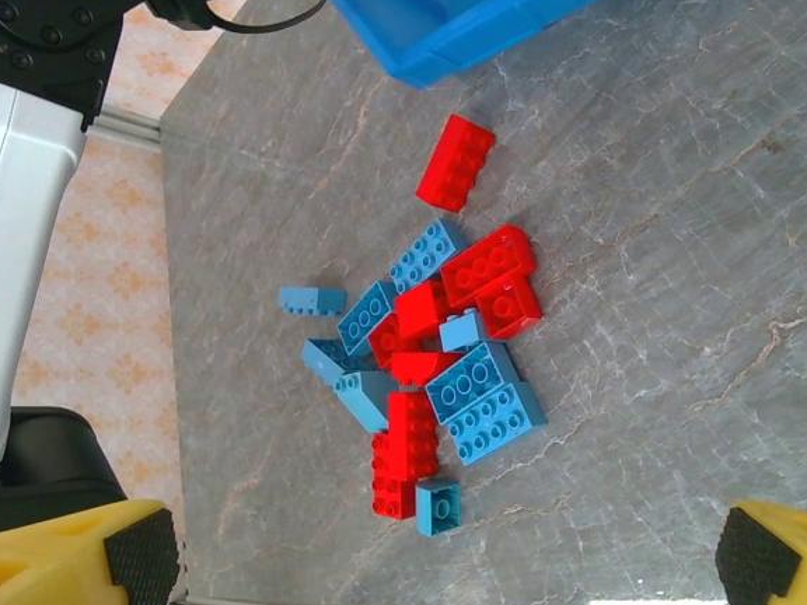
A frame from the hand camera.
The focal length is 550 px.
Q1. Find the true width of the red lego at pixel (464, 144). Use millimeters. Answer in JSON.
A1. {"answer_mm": 36}

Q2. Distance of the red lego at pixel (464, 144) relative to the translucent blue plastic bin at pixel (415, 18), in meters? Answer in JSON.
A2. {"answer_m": 0.107}

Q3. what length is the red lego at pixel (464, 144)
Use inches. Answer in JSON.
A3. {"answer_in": 2.5}

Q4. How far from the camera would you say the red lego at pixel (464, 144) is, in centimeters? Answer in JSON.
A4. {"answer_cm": 38.2}

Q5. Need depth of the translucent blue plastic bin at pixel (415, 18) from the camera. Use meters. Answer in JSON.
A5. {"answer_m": 0.401}

